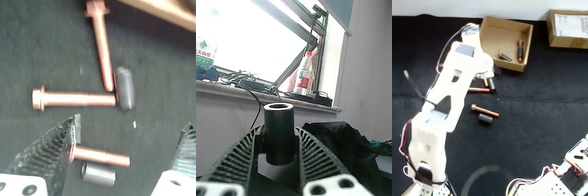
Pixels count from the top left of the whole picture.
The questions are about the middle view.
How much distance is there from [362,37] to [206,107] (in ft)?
4.472

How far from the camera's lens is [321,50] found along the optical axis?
1.301 metres

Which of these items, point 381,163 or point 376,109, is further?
point 376,109

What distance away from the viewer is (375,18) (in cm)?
173.8

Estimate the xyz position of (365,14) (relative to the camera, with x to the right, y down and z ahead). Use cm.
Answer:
(58.3, -67.8, 153.0)

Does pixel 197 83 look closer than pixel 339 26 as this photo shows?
Yes

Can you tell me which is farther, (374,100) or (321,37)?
(374,100)

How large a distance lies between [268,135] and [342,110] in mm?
1275

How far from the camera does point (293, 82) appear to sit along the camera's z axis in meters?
1.103

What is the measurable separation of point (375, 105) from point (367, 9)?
3.000 feet

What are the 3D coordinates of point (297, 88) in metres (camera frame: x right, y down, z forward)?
(0.018, -0.050, 0.963)

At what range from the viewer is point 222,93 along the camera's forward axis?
568 millimetres

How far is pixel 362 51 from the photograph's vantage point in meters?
1.546

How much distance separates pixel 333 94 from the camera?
49.29 inches

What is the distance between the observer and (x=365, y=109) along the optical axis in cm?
176.4

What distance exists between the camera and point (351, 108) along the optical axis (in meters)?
1.476

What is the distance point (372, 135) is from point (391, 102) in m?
0.382
